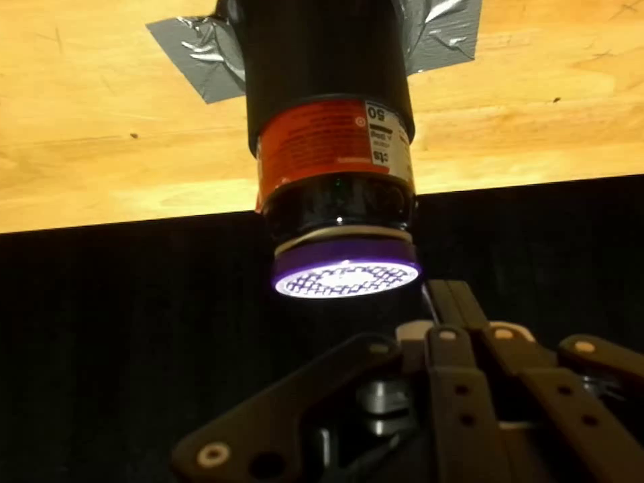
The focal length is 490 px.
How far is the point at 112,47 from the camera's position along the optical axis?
25.9cm

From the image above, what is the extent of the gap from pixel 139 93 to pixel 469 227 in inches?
19.94

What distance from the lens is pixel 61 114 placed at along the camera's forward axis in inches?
12.29

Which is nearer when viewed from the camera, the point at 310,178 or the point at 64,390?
the point at 310,178

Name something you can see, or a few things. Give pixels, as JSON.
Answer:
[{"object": "tan rubber band", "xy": [349, 232]}]

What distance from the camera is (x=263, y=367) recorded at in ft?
2.170

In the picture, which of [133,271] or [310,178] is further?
[133,271]

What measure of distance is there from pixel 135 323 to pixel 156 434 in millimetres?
146

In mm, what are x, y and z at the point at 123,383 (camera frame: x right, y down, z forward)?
(-258, 186, 664)

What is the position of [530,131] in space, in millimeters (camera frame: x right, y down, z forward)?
(165, -87, 378)

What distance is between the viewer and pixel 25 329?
682 millimetres

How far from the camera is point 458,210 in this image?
691 millimetres

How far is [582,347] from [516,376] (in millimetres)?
25

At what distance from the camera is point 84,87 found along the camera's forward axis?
0.289 meters

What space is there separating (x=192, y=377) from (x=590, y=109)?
1.824 ft

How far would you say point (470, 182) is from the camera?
0.464 m

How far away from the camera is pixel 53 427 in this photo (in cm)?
65.4

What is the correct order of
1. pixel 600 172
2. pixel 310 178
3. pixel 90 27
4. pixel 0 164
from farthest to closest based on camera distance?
pixel 600 172
pixel 0 164
pixel 90 27
pixel 310 178
